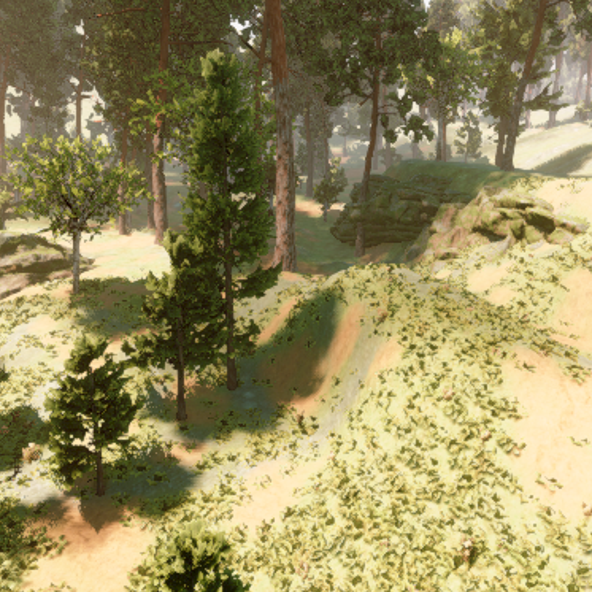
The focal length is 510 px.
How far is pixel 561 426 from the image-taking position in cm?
1711

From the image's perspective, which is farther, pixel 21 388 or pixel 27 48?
pixel 27 48

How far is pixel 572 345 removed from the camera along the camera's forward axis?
73.5 ft

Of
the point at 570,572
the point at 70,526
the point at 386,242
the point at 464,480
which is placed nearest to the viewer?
the point at 570,572

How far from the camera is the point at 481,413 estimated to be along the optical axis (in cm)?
1827

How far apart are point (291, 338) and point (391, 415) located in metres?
9.18

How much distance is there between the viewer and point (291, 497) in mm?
20252

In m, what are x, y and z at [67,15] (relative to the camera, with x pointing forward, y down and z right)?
(59.23, -34.55, -27.85)

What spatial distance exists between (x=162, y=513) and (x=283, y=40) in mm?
28246

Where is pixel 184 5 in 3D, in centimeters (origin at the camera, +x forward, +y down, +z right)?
(4587, -2802, -1061)

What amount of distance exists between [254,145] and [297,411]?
487 inches

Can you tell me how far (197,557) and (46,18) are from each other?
226 feet

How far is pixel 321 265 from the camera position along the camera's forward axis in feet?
141

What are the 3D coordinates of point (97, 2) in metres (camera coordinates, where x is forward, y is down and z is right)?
(58.13, -35.64, -23.88)

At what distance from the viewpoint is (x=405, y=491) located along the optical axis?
58.9 feet

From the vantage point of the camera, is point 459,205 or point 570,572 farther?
point 459,205

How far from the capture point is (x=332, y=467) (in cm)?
2038

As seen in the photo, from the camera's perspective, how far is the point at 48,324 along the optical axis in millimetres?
30723

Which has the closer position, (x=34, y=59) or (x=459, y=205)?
(x=459, y=205)

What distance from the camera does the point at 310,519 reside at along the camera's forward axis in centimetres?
1855

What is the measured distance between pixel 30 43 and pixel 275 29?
40774mm

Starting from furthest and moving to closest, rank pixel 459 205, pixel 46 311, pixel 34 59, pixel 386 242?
pixel 34 59, pixel 386 242, pixel 459 205, pixel 46 311

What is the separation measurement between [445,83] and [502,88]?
7.10m
